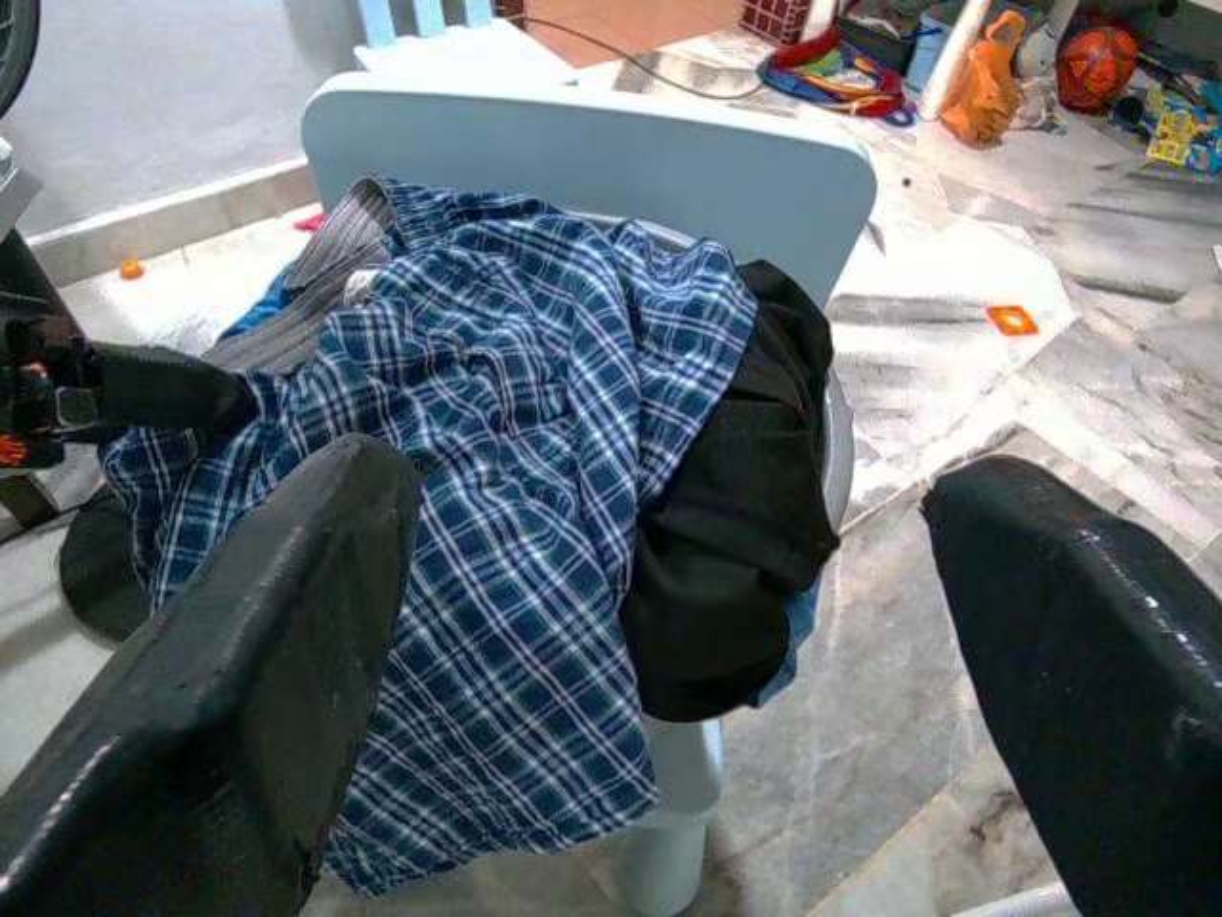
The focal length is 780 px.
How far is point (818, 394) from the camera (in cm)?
37.4
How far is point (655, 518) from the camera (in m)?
0.287
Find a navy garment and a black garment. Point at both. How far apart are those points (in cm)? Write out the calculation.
Navy garment: pixel (541, 354), depth ≈ 34.2 cm
Black garment: pixel (736, 539), depth ≈ 28.2 cm
Offset in the image plane ≈ 10.7 cm
Depth offset = 34.2 − 28.2 = 6.0 cm
Straight-line distance = √(offset in the image plane² + depth offset²) = √(10.7² + 6.0²) = 12.3 cm
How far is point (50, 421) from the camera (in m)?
0.277
